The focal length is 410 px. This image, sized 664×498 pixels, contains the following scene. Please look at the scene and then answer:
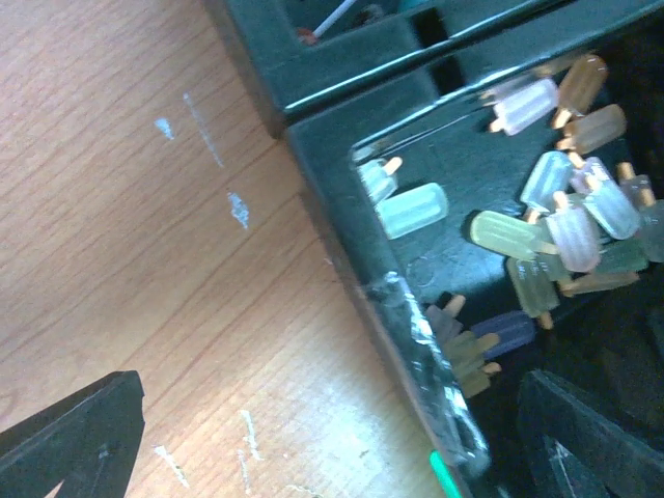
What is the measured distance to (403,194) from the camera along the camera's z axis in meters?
0.156

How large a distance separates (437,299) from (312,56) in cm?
11.6

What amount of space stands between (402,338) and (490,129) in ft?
0.396

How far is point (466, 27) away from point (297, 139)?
0.041 metres

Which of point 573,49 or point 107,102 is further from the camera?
point 107,102

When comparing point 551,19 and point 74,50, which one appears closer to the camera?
point 551,19

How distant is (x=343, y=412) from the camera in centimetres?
16.2

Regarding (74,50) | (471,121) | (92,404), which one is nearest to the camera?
(92,404)

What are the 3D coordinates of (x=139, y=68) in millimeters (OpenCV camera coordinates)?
(-66, -64, 141)

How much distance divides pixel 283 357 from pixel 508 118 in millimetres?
132

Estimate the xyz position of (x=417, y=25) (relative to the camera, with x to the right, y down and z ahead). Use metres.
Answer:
(0.017, -0.044, 0.078)

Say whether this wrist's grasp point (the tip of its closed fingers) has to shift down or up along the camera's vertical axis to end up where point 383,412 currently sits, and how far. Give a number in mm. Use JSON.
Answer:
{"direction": "down", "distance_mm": 32}

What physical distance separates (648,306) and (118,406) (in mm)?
213

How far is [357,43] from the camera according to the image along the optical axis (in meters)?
0.076

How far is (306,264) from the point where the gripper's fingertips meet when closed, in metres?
0.068

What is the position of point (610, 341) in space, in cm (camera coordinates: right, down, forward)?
(12.6, 4.0, 17.8)

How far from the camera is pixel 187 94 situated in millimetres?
144

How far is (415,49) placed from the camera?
78 millimetres

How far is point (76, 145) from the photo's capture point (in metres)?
0.137

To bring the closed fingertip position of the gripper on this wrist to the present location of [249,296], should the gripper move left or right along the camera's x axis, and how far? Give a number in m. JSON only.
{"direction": "left", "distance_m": 0.030}

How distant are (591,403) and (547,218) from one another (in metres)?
0.112

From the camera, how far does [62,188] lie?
0.137m

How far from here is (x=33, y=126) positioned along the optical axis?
5.29 inches

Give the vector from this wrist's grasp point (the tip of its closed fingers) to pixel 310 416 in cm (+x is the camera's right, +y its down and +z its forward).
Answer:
(-0.7, 3.1, 6.4)

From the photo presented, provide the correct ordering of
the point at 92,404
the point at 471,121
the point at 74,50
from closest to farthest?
the point at 92,404
the point at 74,50
the point at 471,121

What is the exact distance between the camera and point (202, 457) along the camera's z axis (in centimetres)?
15.1
